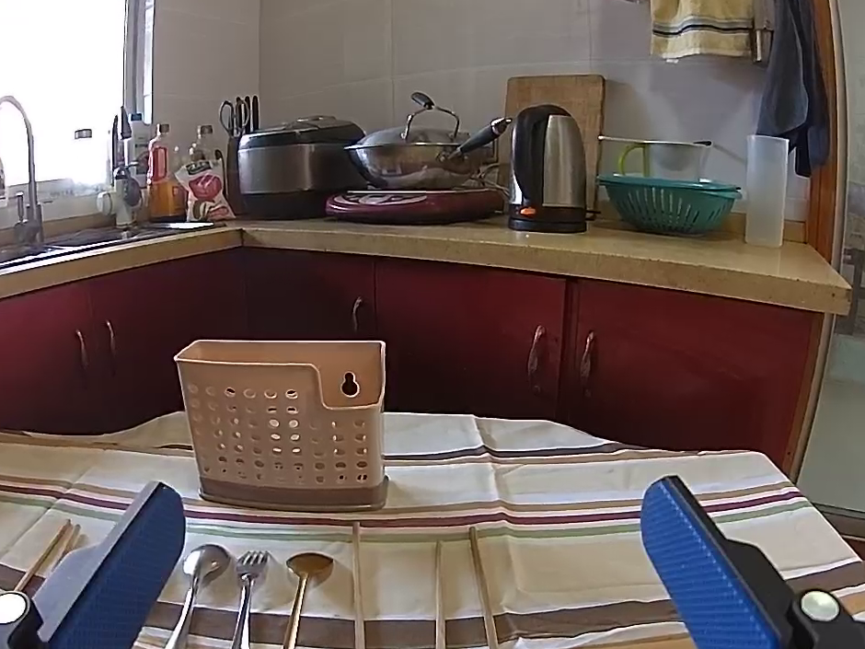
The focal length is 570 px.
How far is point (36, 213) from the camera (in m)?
1.157
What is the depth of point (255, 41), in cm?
179.9
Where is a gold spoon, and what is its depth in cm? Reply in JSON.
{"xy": [311, 567], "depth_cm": 42.0}
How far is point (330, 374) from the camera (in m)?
0.533
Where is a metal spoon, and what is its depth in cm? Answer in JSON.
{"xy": [203, 562], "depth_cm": 41.4}
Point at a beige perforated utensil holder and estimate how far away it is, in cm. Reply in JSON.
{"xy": [285, 417], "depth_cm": 48.2}
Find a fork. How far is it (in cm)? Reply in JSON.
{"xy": [254, 562], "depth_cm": 43.0}
